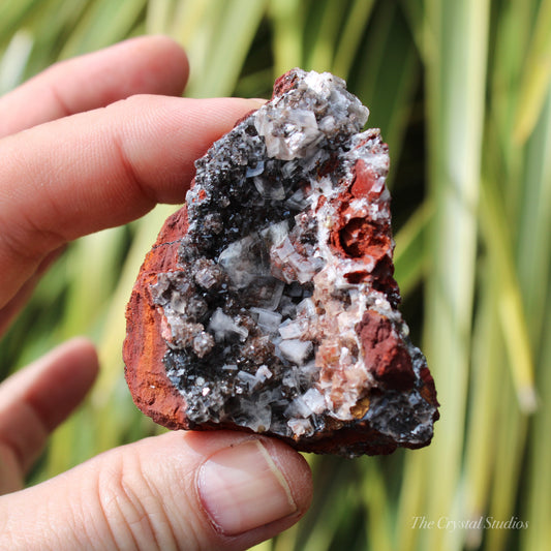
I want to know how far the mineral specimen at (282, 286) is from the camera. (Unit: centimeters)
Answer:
~15.7 cm
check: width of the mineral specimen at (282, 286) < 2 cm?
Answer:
no
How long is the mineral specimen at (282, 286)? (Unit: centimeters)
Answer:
~6.2 cm
